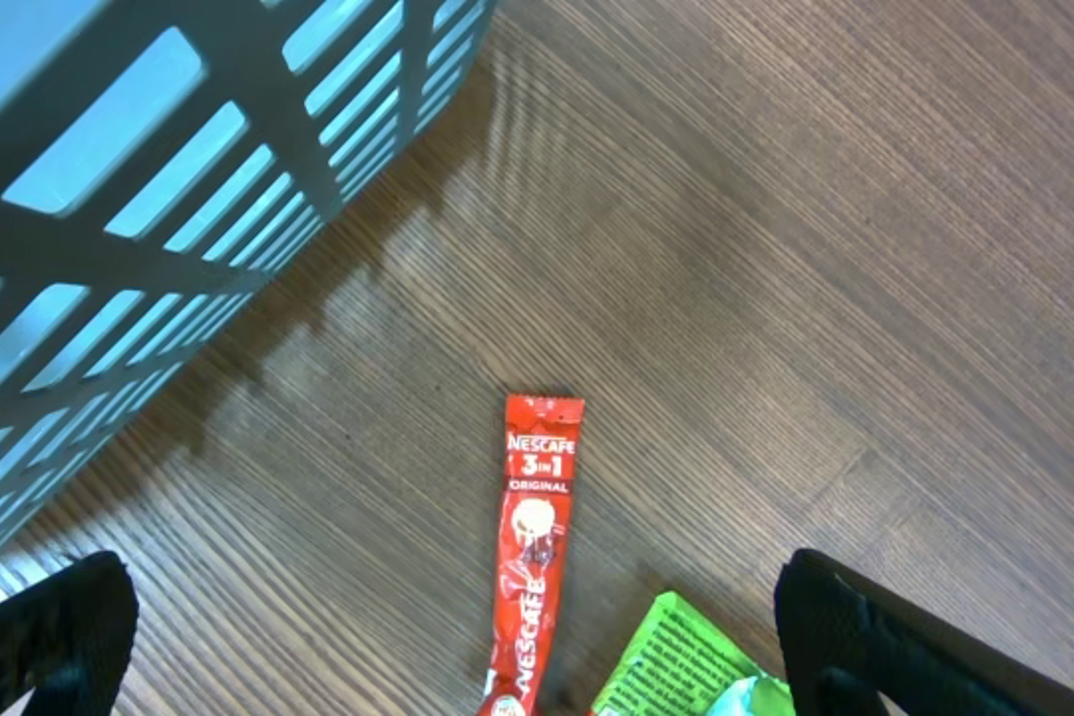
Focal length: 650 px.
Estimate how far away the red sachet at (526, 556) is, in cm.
28.6
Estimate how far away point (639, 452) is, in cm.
29.4
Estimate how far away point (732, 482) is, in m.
0.297
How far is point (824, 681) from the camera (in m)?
0.084
